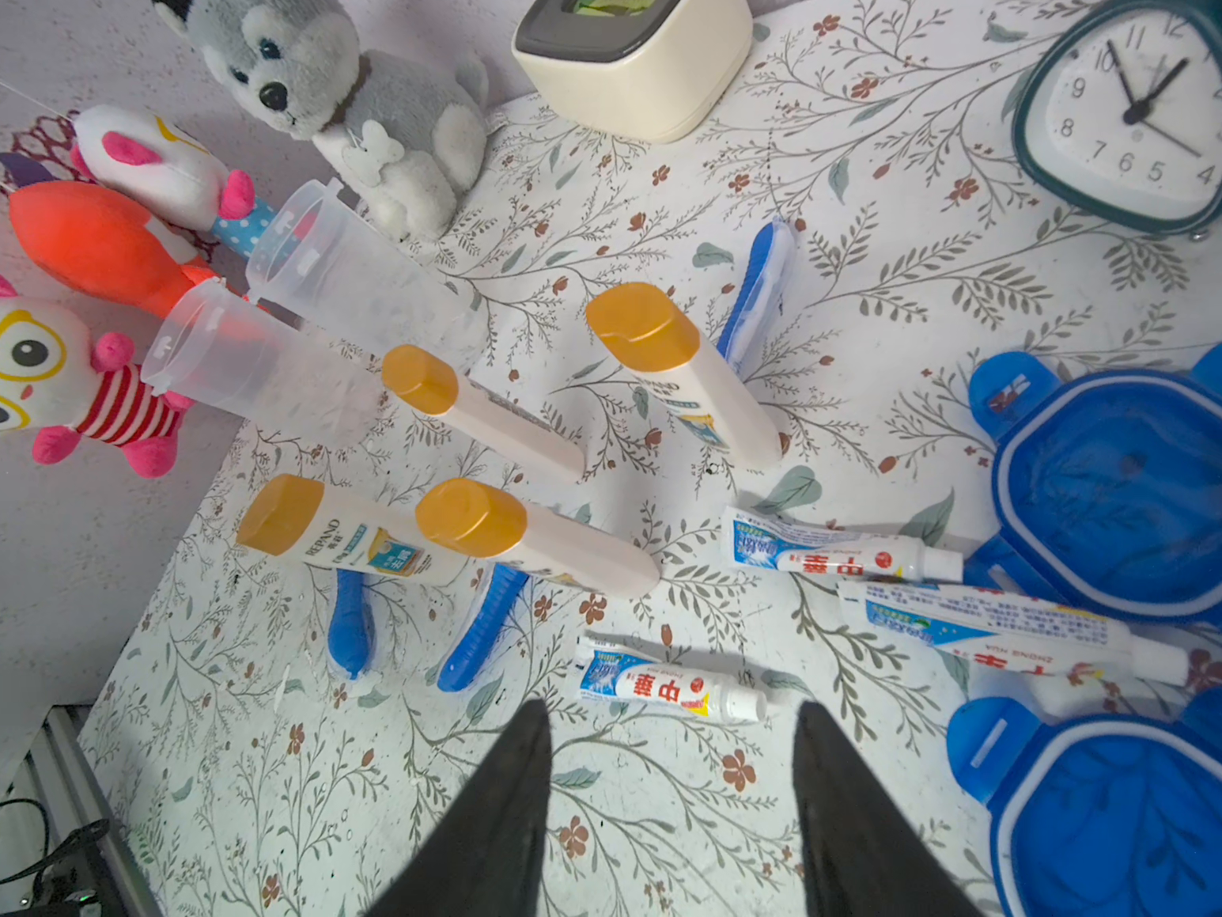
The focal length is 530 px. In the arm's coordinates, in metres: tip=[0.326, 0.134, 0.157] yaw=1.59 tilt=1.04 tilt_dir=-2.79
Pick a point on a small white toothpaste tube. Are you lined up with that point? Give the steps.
Small white toothpaste tube: pixel (1007, 631)
Going straight down, the gripper lands at: (855, 739)
Gap right in the picture ~ 0.060 m
Gap up in the picture ~ 0.031 m
Picture right, in the arm's axes = (cos(yaw), sin(yaw)) = (cos(1.59), sin(1.59)) = (-0.019, 1.000)
Picture up, in the arm's axes = (-sin(yaw), cos(yaw)) = (-1.000, -0.019)
Move = gap right * picture right + gap up * picture up = 0.060 * (-0.019, 1.000) + 0.031 * (-1.000, -0.019) = (-0.032, 0.059) m
New position = tip + move = (0.326, 0.134) + (-0.032, 0.059) = (0.294, 0.193) m
Length of the move = sqrt((-0.032)**2 + 0.059**2) = 0.067 m
Lined up (within 0.02 m)? 0.067 >= 0.02, so no
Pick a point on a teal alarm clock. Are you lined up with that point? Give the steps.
Teal alarm clock: pixel (1202, 77)
Going straight down, the gripper lands at: (855, 739)
Gap right in the picture ~ 0.156 m
Gap up in the picture ~ 0.183 m
Picture right, in the arm's axes = (cos(yaw), sin(yaw)) = (cos(1.59), sin(1.59)) = (-0.019, 1.000)
Picture up, in the arm's axes = (-sin(yaw), cos(yaw)) = (-1.000, -0.019)
Move = gap right * picture right + gap up * picture up = 0.156 * (-0.019, 1.000) + 0.183 * (-1.000, -0.019) = (-0.186, 0.153) m
New position = tip + move = (0.326, 0.134) + (-0.186, 0.153) = (0.140, 0.287) m
Length of the move = sqrt((-0.186)**2 + 0.153**2) = 0.241 m
Lined up (within 0.02 m)? 0.241 >= 0.02, so no
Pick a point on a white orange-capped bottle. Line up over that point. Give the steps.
White orange-capped bottle: pixel (638, 321)
Going straight down, the gripper lands at: (855, 739)
Gap right in the picture ~ -0.028 m
Gap up in the picture ~ 0.116 m
Picture right, in the arm's axes = (cos(yaw), sin(yaw)) = (cos(1.59), sin(1.59)) = (-0.019, 1.000)
Picture up, in the arm's axes = (-sin(yaw), cos(yaw)) = (-1.000, -0.019)
Move = gap right * picture right + gap up * picture up = -0.028 * (-0.019, 1.000) + 0.116 * (-1.000, -0.019) = (-0.115, -0.030) m
New position = tip + move = (0.326, 0.134) + (-0.115, -0.030) = (0.211, 0.104) m
Length of the move = sqrt((-0.115)**2 + (-0.030)**2) = 0.119 m
Lined up before the move (within 0.02 m)? 0.119 >= 0.02, so no
